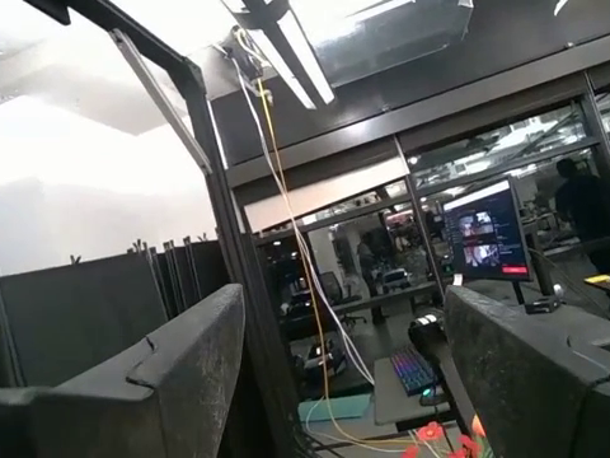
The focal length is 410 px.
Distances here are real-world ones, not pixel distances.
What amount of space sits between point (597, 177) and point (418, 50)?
1831 mm

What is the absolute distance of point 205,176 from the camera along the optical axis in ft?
2.753

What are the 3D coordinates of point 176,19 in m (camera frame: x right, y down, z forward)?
(-0.887, -1.440, 2.822)

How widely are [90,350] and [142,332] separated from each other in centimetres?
31.9

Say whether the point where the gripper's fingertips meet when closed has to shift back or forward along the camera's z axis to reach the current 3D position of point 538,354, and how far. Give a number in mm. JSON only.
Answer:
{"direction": "back", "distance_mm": 41}

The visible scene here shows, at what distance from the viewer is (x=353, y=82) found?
3533 mm

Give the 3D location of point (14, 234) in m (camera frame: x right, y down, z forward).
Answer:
(-1.935, 0.038, 2.743)

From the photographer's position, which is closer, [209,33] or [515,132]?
[209,33]

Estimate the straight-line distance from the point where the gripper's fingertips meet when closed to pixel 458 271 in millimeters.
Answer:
1656

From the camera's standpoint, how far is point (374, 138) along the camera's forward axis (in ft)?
11.456

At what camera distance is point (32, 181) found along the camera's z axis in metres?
2.760

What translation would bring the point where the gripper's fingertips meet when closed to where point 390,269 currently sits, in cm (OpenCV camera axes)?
(74.6, 33.3, 350.2)

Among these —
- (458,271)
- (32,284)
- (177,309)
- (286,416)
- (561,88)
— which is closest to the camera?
(286,416)

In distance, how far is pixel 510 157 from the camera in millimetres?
3463

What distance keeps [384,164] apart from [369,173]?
150 millimetres

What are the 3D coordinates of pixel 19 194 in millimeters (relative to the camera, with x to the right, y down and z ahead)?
(-1916, -235, 2765)

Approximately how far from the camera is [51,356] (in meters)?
2.081

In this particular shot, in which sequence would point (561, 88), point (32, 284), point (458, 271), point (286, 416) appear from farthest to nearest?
point (561, 88), point (32, 284), point (458, 271), point (286, 416)

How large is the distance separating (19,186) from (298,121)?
215.0 centimetres

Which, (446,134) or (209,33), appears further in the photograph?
(446,134)

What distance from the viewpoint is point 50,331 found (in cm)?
211.5

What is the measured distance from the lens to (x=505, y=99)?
131.68 inches

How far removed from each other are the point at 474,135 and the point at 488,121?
16.6 cm

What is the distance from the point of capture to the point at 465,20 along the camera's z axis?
2895 millimetres

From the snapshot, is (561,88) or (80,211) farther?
(561,88)

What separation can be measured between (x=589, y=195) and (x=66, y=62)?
4.081 meters

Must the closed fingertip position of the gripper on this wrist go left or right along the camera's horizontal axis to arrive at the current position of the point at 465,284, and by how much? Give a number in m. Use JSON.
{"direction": "right", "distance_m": 0.623}
